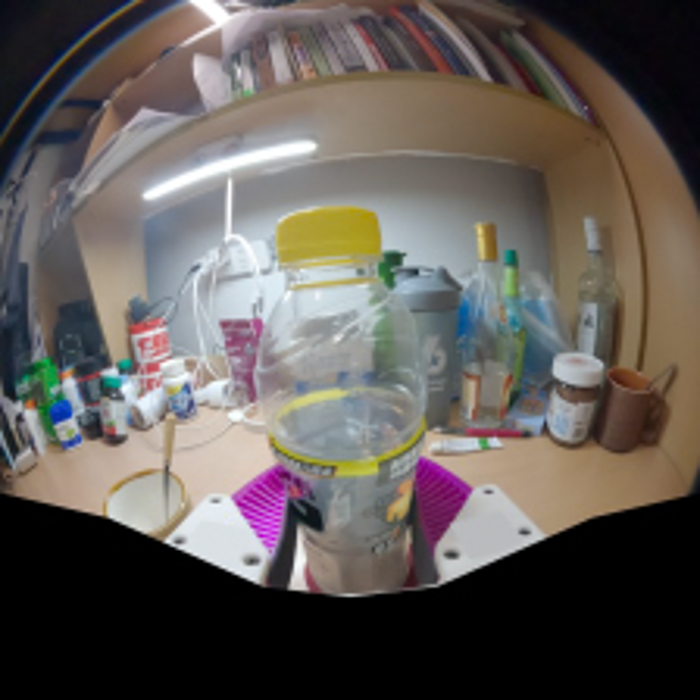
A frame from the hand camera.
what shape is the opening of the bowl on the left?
round
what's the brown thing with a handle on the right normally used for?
it's a mug, used for drinking things like coffee or tea.
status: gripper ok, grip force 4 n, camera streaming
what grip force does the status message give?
4 n
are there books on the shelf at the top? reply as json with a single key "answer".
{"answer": "yes"}
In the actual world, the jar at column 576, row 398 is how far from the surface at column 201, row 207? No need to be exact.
90 cm
